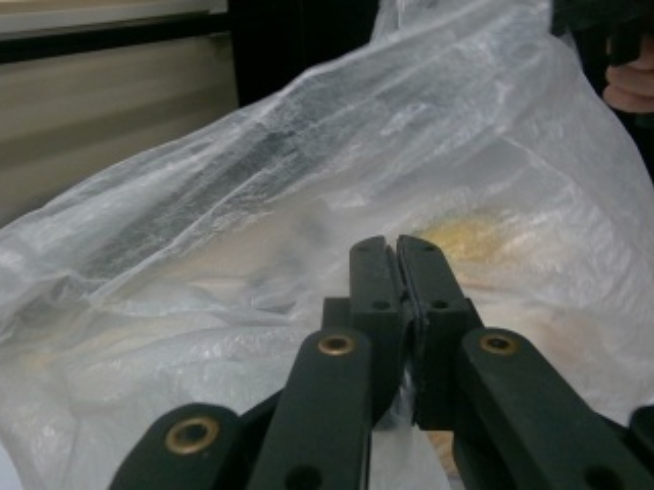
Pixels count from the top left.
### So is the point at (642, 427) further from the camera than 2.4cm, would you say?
Yes.

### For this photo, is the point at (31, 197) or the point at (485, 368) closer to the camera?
The point at (485, 368) is closer.

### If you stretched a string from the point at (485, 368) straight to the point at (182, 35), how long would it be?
Looks like 130.0cm.

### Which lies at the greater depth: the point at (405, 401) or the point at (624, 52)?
That's the point at (624, 52).

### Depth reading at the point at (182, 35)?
Maybe 116.8cm.

